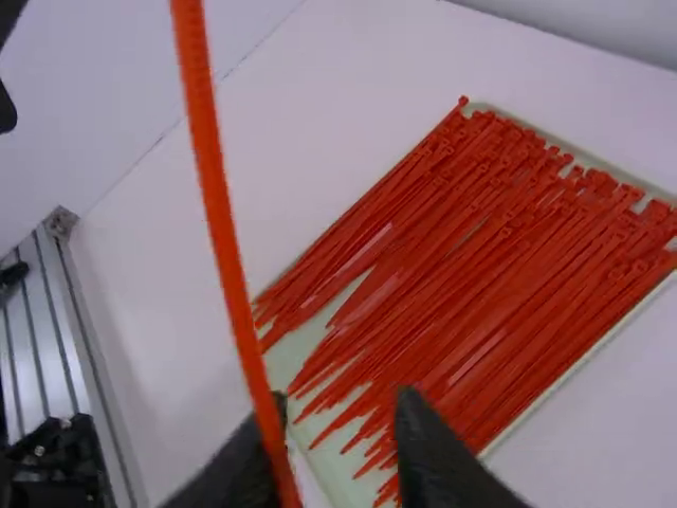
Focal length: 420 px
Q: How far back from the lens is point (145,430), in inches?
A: about 18.0 inches
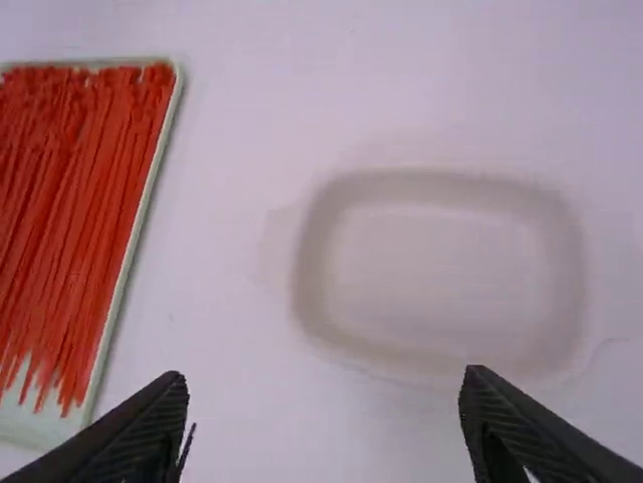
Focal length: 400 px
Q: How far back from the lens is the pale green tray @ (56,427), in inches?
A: about 12.7 inches
